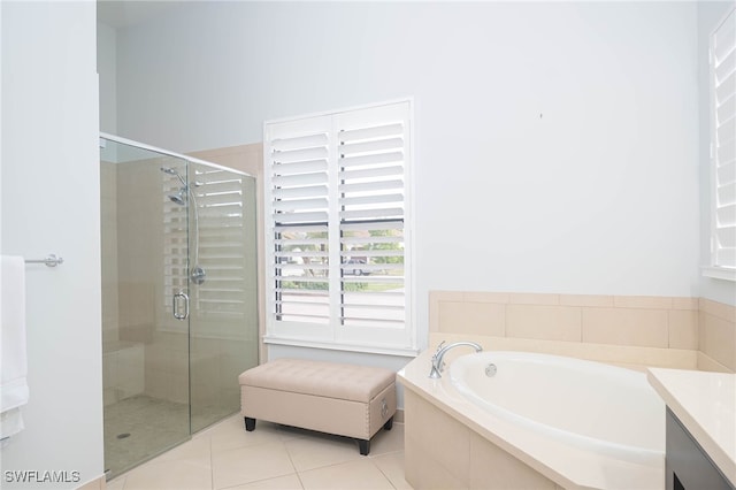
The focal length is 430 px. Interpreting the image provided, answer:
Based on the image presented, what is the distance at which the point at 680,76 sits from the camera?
7.27ft

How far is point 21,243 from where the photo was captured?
1711mm

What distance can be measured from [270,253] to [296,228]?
0.91 ft

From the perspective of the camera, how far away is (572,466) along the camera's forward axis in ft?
4.04

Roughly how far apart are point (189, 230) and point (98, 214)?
0.74m

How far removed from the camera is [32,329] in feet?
5.69

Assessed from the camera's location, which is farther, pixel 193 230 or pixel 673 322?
pixel 193 230

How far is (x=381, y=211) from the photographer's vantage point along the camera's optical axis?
9.32ft

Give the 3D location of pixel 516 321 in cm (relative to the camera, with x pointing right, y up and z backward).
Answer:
(87, -45, -253)

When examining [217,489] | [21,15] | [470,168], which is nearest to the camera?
[21,15]

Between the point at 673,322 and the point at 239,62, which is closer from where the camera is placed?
the point at 673,322

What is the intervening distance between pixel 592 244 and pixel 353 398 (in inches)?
61.8

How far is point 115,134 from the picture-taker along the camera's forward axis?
3.94m

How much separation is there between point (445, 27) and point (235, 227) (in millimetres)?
1933

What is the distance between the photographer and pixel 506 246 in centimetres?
256

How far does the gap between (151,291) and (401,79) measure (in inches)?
80.4

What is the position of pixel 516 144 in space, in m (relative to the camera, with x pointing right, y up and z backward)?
(0.87, 0.59, -2.53)

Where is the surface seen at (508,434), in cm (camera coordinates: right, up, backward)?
(47, -63, -144)

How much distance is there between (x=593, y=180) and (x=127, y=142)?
2548 mm

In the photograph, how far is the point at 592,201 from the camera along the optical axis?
2.37 meters

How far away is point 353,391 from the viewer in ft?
7.80

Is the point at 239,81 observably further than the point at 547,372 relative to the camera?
Yes

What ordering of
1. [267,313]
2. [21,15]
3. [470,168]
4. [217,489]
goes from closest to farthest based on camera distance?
[21,15], [217,489], [470,168], [267,313]
